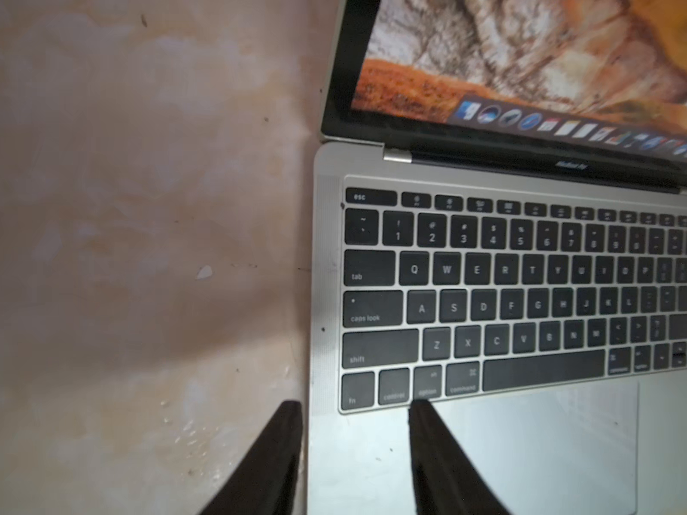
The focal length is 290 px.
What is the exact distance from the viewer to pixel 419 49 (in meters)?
0.09

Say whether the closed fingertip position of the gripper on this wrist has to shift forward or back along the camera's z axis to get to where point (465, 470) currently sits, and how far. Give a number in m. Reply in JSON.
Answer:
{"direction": "back", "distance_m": 0.031}

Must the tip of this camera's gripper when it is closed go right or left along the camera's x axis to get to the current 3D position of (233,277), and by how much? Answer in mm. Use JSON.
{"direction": "left", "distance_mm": 51}

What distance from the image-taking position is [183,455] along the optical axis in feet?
0.42

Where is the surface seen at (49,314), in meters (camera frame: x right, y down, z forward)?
(-0.113, 0.021, 0.115)

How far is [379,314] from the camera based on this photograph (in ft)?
0.46

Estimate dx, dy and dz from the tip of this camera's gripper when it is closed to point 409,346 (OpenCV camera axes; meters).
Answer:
(0.030, -0.008, 0.048)

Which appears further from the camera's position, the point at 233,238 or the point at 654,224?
the point at 654,224

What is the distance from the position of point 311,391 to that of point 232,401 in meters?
0.04

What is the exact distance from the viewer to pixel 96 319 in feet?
0.39

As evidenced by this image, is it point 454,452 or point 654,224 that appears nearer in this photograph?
point 454,452

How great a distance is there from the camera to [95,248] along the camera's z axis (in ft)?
0.39

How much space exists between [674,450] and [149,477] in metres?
0.32

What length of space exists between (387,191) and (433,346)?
0.08 m

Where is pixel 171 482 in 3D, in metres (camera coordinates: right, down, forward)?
(-0.073, 0.090, 0.126)

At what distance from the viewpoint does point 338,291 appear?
0.13 metres

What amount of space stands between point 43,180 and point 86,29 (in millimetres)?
57

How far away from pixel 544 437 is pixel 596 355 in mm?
57

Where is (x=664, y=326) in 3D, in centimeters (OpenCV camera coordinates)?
(21.3, 4.3, 18.5)

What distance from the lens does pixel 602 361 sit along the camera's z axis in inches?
6.84

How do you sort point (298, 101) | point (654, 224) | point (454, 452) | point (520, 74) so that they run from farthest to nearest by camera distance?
point (654, 224)
point (298, 101)
point (520, 74)
point (454, 452)

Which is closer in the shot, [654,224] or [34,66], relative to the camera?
[34,66]

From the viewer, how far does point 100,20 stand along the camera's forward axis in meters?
0.12

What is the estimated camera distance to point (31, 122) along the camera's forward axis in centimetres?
11.1

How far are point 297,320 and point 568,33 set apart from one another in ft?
0.47

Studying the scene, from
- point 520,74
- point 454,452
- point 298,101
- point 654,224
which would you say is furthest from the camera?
point 654,224

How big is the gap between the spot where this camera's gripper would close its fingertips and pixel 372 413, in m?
0.05
